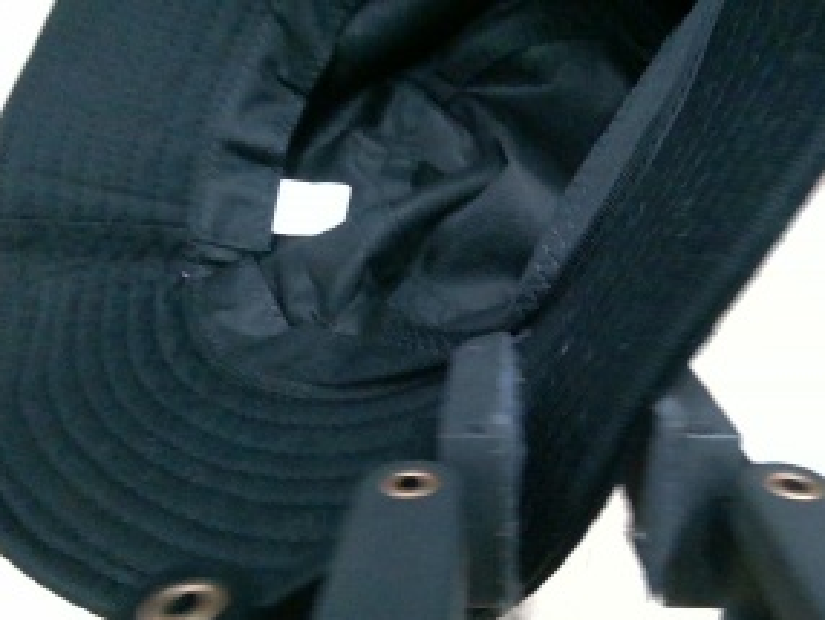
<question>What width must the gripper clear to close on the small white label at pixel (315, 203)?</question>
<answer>2.8 centimetres, roughly.</answer>
